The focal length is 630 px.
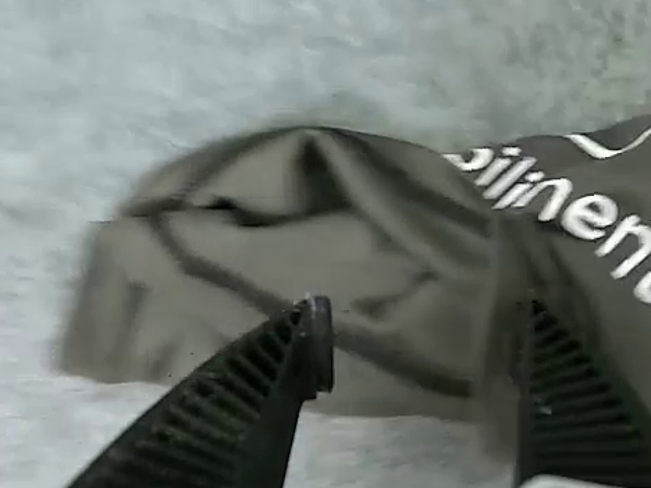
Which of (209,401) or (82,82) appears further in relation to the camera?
(82,82)

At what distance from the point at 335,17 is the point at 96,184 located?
0.288 ft

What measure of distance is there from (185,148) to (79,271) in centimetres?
5.1

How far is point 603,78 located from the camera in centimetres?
19.1

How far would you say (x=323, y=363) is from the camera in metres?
0.123

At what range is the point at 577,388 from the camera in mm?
99

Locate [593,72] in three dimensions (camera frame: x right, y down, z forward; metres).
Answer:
(0.083, -0.053, 0.190)

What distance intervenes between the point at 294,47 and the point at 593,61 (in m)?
0.092

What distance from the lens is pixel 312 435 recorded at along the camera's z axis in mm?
216

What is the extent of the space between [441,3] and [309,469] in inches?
6.17

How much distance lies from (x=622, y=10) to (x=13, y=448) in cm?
23.6

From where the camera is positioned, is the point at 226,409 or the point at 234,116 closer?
the point at 226,409

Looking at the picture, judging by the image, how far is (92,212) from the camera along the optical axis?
0.197 m

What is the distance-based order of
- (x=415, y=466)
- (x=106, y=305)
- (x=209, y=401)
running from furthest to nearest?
(x=415, y=466) → (x=106, y=305) → (x=209, y=401)

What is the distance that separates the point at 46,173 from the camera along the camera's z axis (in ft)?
0.635

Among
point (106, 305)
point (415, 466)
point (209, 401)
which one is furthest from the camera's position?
point (415, 466)

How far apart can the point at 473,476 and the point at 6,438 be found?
15.6 centimetres

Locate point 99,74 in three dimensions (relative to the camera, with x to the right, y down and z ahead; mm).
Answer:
(-66, -50, 187)

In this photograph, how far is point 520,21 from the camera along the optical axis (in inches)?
7.30

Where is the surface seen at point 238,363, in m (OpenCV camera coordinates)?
(-0.015, 0.020, 0.109)

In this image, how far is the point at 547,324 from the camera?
0.119 meters

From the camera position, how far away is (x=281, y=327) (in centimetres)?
12.1
